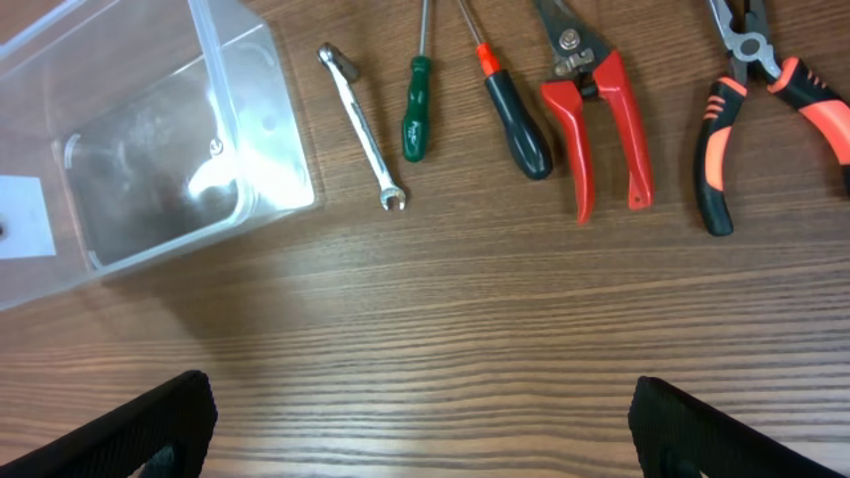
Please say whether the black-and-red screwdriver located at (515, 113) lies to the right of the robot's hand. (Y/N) Y
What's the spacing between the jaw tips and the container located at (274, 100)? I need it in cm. 31
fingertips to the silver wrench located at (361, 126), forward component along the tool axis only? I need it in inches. 10
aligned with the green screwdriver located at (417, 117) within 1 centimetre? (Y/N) N
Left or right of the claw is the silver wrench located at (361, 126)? left
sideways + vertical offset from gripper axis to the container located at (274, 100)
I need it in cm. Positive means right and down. -12, -3
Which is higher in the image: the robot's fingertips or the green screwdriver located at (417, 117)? the green screwdriver located at (417, 117)
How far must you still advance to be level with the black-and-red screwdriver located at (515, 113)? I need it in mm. 218
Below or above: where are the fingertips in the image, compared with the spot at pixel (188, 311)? below
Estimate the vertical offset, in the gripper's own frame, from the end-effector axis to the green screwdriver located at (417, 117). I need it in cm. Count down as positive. -2
